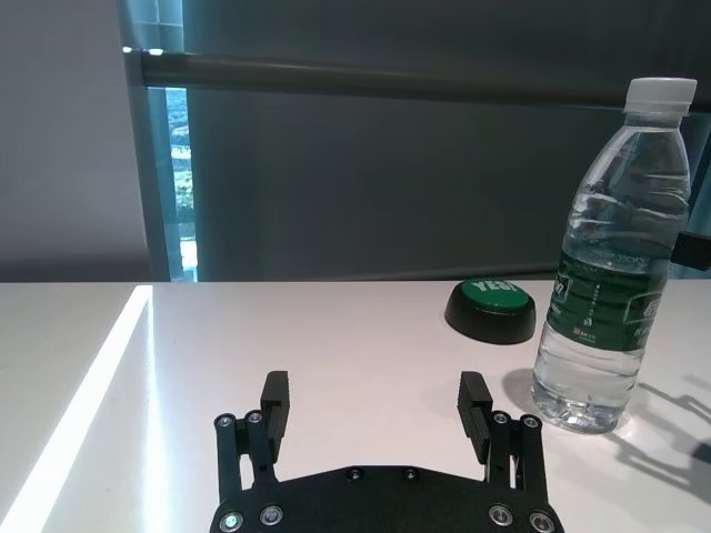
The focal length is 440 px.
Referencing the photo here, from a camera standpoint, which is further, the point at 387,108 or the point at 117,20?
the point at 387,108

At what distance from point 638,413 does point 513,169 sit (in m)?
0.82

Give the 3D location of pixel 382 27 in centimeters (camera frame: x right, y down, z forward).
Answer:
(6.1, -47.3, 85.7)

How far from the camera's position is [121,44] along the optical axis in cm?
43.7

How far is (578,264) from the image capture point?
270mm

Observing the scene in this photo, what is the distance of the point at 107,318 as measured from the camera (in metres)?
0.41

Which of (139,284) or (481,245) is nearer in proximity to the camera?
(139,284)

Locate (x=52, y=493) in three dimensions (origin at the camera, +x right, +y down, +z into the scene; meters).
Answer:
(-0.163, 0.124, 0.235)

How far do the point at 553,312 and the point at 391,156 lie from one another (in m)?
0.72

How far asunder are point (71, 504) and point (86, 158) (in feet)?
1.21

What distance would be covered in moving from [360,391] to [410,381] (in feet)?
0.14

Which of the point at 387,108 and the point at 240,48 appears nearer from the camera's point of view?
the point at 240,48

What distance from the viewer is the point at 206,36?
788 mm

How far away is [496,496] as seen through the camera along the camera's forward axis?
4.02 inches

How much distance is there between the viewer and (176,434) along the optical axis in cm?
28.0

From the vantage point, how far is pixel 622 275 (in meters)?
0.26

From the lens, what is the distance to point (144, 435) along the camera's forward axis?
0.909 feet

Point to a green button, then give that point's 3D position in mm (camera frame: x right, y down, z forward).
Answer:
(491,304), at (129, 36, 401)
